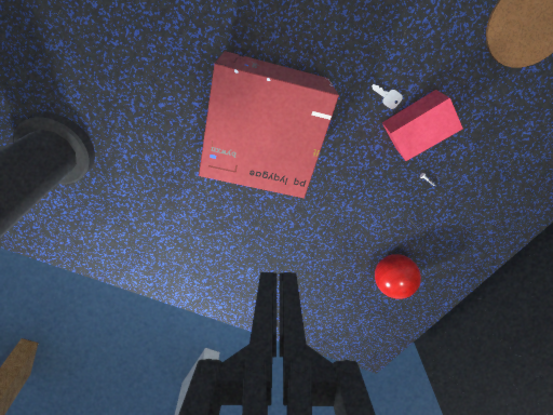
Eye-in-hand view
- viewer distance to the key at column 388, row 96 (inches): 16
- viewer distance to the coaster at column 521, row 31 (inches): 15
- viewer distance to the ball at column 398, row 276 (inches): 19
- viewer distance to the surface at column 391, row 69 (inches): 16
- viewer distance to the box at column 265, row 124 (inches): 14
